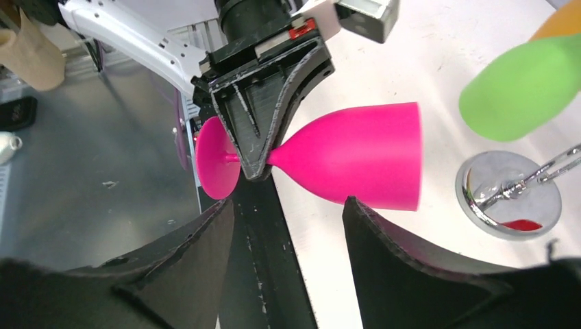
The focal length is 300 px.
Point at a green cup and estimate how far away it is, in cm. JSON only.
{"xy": [525, 87], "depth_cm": 26.1}
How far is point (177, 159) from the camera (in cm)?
53.8
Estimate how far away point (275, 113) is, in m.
0.239
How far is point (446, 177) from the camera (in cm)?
49.3
